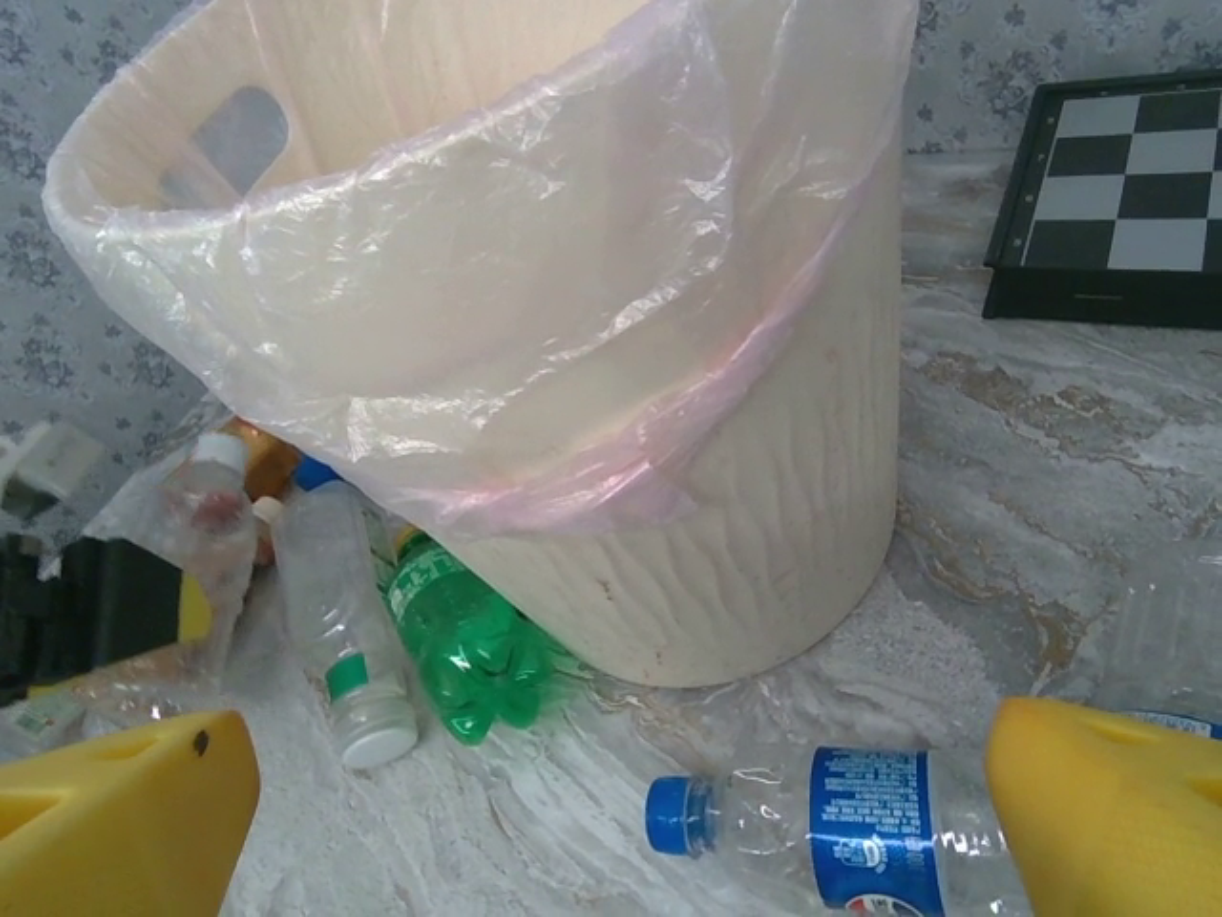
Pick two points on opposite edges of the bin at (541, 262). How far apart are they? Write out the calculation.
Actual size ≈ 22.3 cm
Opposite edges: (157, 342), (898, 342)
Size in the image = 898 - 157 = 741 px
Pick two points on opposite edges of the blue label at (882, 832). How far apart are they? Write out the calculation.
Actual size ≈ 4.1 cm
Opposite edges: (810, 832), (932, 832)
Size in the image = 932 - 810 = 122 px
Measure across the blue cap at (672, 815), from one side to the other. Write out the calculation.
Actual size ≈ 2.3 cm
Opposite edges: (646, 815), (703, 815)
Size in the image = 703 - 646 = 57 px
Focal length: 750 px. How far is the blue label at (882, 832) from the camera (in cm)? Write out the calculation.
Distance from the camera = focal length × actual size / size in the image = 750 × 4.1 / 122 = 25.2 cm
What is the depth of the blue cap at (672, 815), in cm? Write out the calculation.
Distance from the camera = focal length × actual size / size in the image = 750 × 2.3 / 57 = 30.3 cm
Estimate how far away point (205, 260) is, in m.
0.149
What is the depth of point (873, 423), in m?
0.274
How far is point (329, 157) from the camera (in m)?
0.333
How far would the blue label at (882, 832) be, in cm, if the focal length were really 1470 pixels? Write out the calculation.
Distance from the camera = focal length × actual size / size in the image = 1470 × 4.1 / 122 = 49.4 cm
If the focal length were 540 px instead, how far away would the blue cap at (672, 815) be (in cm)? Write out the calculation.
Distance from the camera = focal length × actual size / size in the image = 540 × 2.3 / 57 = 21.8 cm
